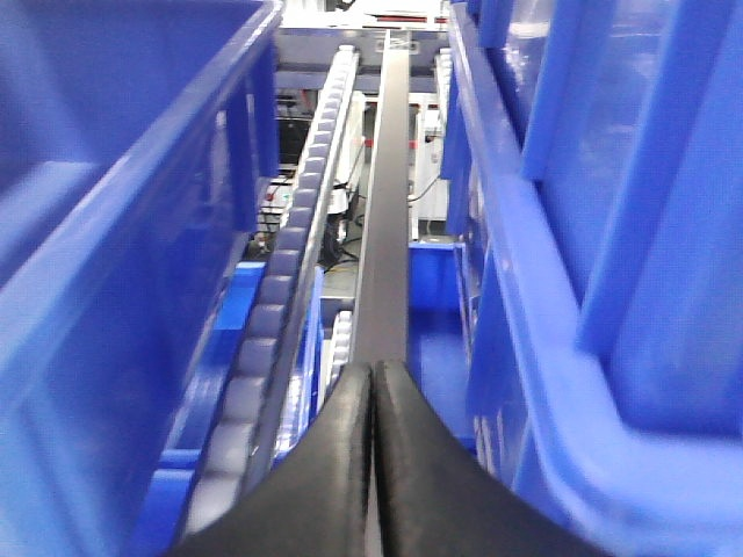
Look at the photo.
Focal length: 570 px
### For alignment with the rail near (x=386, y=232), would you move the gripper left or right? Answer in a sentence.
Compared with the jaws, the rail near (x=386, y=232) is off to the right.

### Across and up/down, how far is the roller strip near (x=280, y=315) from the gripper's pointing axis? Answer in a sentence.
The in-plane displacement from the gripper axis to the roller strip near (x=280, y=315) amounts to 6.4 cm to the left and 12.0 cm down.

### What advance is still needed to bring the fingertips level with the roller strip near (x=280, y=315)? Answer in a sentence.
Ignoring sideways offset, the roller strip near (x=280, y=315) is ahead of the fingertips along the gripper's axis by 28.0 cm.

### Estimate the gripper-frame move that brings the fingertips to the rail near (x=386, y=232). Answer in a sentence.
The hand-frame displacement from the fingertips to the rail near (x=386, y=232) is 1.7 cm to the right, 8.9 cm down and 37.7 cm forward.

